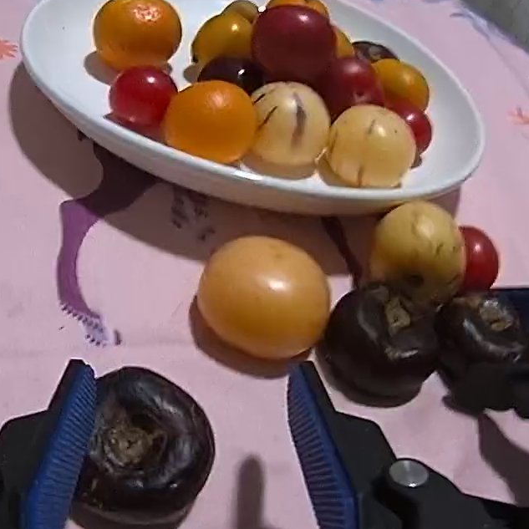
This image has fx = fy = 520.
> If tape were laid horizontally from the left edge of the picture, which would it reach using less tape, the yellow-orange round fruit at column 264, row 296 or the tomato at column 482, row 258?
the yellow-orange round fruit
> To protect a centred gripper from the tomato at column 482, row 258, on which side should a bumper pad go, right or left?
right
